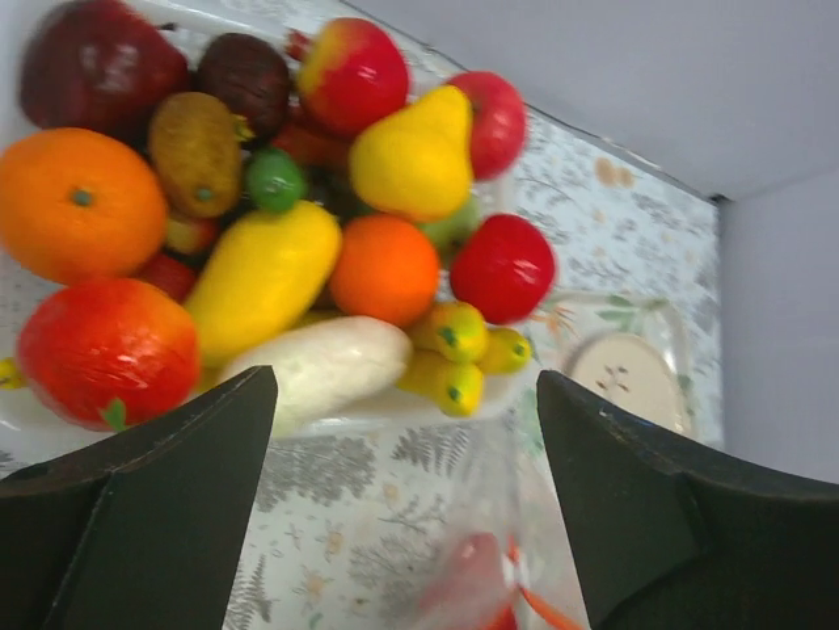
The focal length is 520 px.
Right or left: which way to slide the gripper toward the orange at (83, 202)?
Pretty sure it's left.

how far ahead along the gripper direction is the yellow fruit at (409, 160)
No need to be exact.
7 inches forward.

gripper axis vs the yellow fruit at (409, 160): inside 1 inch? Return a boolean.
false

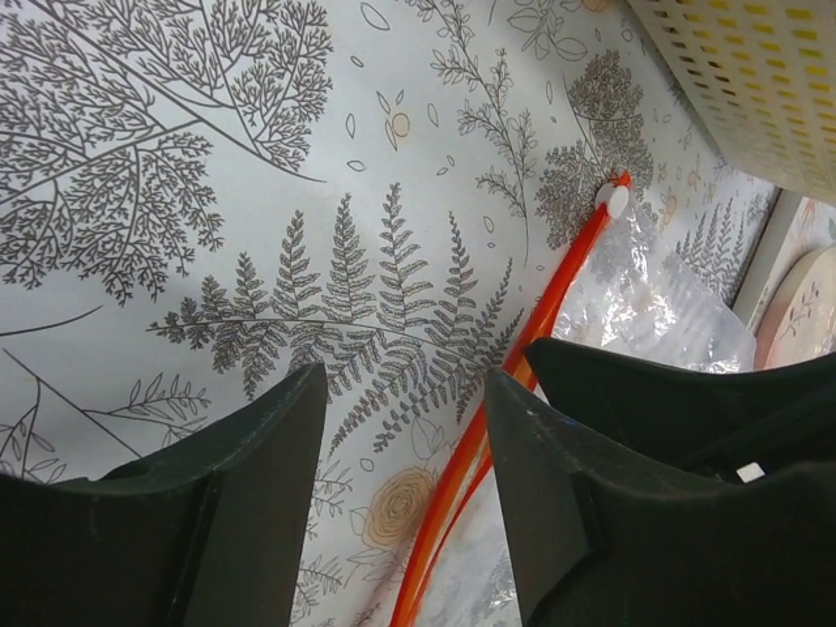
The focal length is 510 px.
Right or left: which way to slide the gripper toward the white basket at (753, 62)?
Pretty sure it's right.

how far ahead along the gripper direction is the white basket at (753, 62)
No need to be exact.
5 inches forward.

